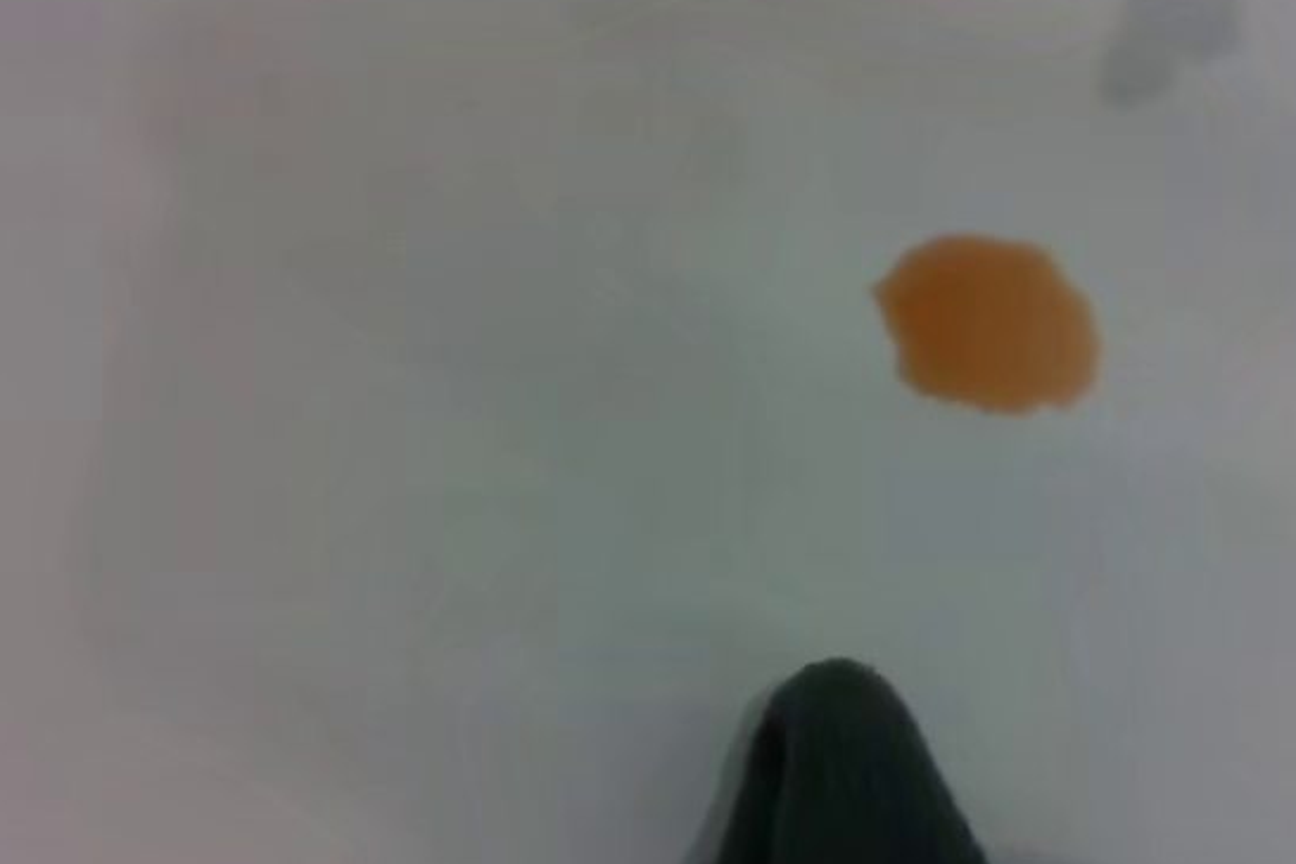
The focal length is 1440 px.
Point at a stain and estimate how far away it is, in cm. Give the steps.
Location: (990, 331)
Opposite edges: (886, 324), (1093, 324)
Size in pixels = 1093 - 886 = 207 px
Actual size ≈ 3.9 cm
Distance from the camera = focal length × actual size / size in pixels = 1440 × 3.9 / 207 = 27.1 cm
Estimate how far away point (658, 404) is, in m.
0.24
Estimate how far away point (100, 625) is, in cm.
21.0
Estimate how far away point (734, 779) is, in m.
0.22
